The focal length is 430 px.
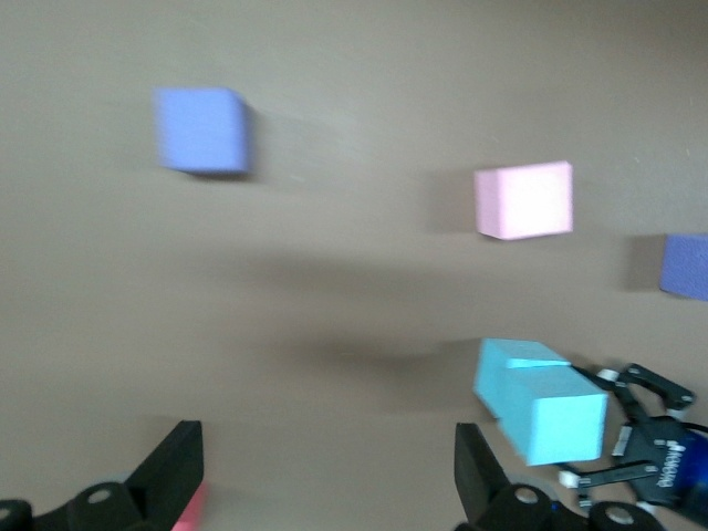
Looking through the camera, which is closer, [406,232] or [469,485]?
[469,485]

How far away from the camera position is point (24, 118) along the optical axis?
14.54 inches

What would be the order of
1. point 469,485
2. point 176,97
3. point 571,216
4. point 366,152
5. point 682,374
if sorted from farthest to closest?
1. point 682,374
2. point 571,216
3. point 366,152
4. point 176,97
5. point 469,485

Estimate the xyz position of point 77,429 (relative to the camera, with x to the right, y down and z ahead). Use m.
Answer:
(-0.279, 0.159, 0.424)

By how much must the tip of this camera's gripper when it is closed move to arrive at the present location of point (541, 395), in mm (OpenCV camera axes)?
(157, 38, 176)

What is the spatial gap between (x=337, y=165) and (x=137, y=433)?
0.334 metres

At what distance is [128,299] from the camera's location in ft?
1.332

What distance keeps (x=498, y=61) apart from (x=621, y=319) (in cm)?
30.0

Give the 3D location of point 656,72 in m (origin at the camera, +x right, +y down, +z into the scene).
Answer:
(0.293, -0.194, 0.417)

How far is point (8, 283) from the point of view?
0.392m

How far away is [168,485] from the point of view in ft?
0.402

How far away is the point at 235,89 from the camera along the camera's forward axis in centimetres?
38.2

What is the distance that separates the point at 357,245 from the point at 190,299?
0.169 metres

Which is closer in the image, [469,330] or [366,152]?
[366,152]

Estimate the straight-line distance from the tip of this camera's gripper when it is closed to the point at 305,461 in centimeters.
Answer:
32.7

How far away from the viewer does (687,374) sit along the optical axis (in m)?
0.483

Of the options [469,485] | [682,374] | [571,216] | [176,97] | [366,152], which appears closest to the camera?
[469,485]

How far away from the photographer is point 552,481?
492 mm

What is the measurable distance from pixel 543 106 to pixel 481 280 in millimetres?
179

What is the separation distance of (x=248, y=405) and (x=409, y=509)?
0.719 ft

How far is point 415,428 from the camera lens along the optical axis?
0.462 m

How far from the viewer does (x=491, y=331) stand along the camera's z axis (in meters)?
0.450

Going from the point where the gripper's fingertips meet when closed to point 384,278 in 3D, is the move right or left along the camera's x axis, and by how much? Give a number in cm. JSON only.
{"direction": "right", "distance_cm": 3.7}

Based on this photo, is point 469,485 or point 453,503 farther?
point 453,503

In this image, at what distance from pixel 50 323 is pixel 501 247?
1.459 feet

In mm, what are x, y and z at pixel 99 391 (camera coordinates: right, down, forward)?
(-255, 119, 419)

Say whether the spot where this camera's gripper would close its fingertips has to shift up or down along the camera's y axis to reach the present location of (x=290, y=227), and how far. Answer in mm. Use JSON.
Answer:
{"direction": "up", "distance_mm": 103}
